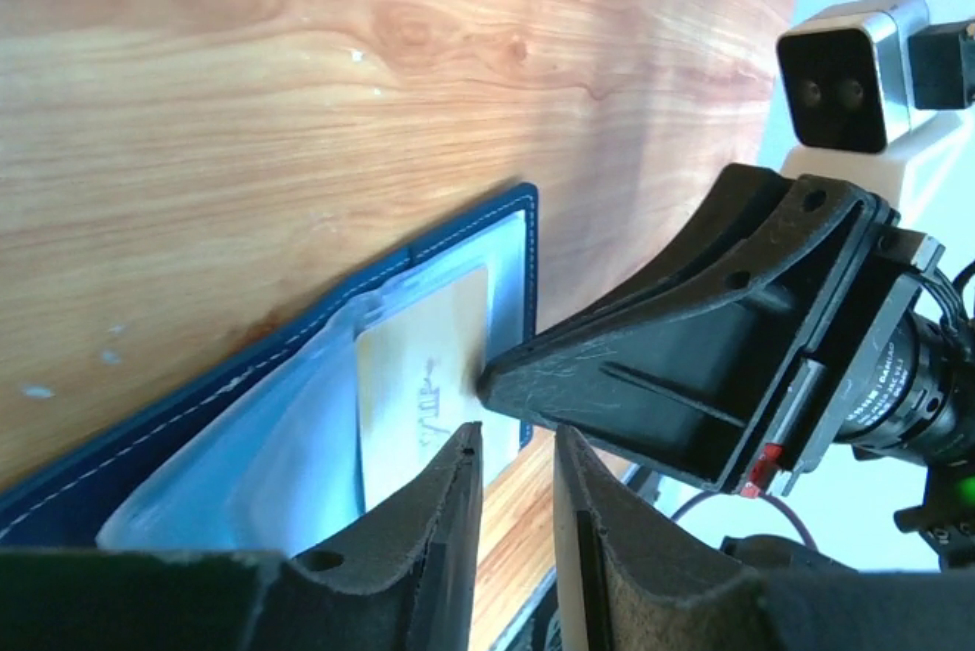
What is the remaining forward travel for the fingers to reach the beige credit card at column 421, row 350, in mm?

25 mm

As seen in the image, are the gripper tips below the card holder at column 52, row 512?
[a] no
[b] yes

a

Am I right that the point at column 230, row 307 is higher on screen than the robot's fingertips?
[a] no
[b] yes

b

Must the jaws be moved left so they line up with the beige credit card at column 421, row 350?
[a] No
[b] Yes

b

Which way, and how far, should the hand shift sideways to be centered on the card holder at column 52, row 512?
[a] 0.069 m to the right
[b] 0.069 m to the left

b

